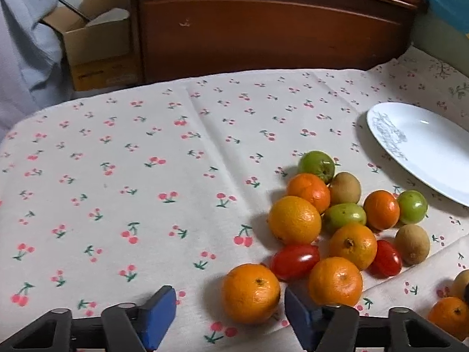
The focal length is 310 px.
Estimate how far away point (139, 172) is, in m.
0.247
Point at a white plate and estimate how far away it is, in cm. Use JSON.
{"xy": [437, 151], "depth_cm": 30.3}
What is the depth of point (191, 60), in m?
0.407
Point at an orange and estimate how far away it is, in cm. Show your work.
Position in the image: (251, 288)
Edge pixels: (250, 264), (250, 323)
Apparent size = 323 - 264 = 59 px
True size ≈ 3.2 cm
Distance from the camera = focal length * true size / apparent size = 310 * 3.2 / 59 = 16.8 cm
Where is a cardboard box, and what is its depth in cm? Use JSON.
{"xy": [98, 53], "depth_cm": 46.8}
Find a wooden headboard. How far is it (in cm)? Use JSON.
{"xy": [203, 15], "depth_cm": 35.8}
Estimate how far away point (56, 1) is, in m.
0.457
